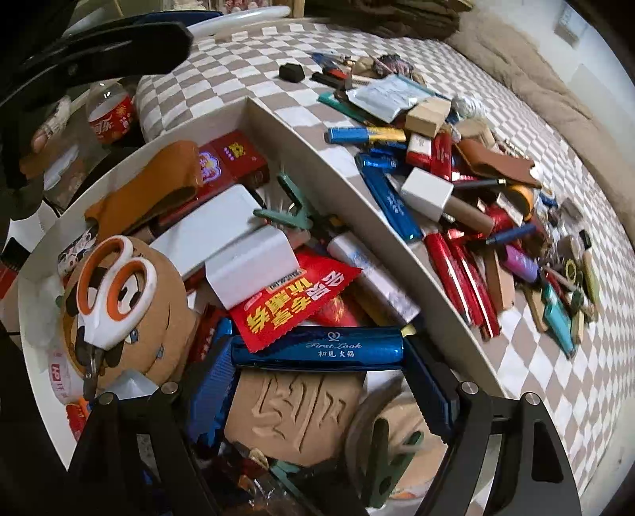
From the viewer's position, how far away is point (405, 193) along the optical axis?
7.36 inches

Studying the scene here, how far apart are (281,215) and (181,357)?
10.3cm

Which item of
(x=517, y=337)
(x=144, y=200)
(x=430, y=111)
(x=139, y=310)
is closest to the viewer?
(x=139, y=310)

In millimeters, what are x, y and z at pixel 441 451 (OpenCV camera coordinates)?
(76, 113, 110)

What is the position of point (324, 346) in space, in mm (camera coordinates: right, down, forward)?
(2, 33, 107)

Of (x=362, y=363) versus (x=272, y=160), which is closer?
(x=362, y=363)

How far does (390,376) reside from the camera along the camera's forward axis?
12.1 centimetres

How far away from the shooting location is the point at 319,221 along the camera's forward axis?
0.150 m

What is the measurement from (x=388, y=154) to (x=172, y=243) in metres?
0.206

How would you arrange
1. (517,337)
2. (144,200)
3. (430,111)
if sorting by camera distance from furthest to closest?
(430,111), (517,337), (144,200)

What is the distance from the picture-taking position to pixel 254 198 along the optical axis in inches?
6.32

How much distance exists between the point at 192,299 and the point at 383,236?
0.122 metres

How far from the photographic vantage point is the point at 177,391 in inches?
2.63

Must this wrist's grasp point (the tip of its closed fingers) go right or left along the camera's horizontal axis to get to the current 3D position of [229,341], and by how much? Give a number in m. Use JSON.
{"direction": "left", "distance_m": 0.042}

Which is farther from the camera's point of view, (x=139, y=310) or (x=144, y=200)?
(x=144, y=200)

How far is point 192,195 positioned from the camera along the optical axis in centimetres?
14.1

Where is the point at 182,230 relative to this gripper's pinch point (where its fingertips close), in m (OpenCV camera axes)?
(-0.093, -0.065, 0.013)

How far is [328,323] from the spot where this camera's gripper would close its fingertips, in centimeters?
1.1

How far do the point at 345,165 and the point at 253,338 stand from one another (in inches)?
6.51

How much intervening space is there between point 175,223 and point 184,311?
65 mm

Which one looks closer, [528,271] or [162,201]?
[162,201]

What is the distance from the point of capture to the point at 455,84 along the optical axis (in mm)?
392

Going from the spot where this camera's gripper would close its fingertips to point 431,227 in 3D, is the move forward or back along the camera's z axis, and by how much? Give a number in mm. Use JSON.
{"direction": "forward", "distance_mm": 60}

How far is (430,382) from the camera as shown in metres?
0.077

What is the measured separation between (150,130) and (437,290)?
0.357 meters

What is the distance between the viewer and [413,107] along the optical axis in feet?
0.725

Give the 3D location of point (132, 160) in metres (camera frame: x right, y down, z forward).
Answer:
(-0.142, -0.086, 0.130)
